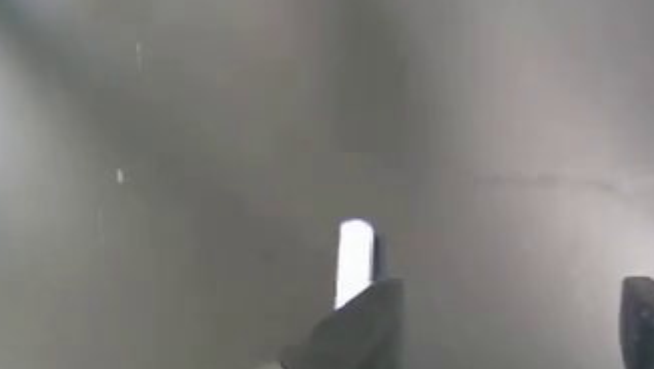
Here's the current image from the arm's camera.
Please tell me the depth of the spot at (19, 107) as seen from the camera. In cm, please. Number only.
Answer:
29.3
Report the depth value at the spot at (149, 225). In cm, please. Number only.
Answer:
24.2
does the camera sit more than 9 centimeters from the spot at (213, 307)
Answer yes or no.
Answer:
yes
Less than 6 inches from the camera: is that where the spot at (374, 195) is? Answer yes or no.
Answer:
no
